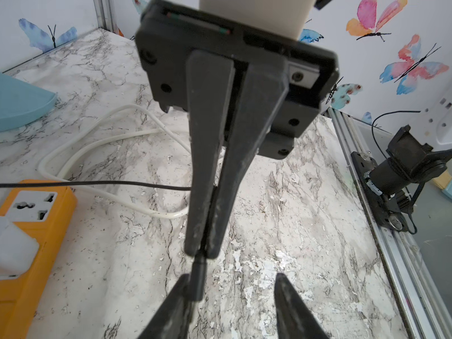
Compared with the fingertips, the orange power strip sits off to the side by 18.1 centimetres left.
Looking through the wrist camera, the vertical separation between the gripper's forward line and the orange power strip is 6.9 centimetres down.
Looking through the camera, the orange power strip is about 15.9 centimetres away.
